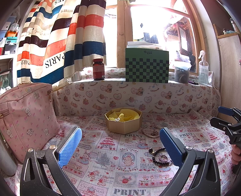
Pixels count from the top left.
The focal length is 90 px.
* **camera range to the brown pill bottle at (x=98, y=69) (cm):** 39.6
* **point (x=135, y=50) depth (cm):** 30.7
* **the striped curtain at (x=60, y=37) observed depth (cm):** 31.2
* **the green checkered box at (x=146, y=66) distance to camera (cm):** 32.4
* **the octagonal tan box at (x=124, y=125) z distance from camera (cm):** 25.3
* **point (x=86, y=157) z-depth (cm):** 17.6
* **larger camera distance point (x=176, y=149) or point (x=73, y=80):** point (x=73, y=80)
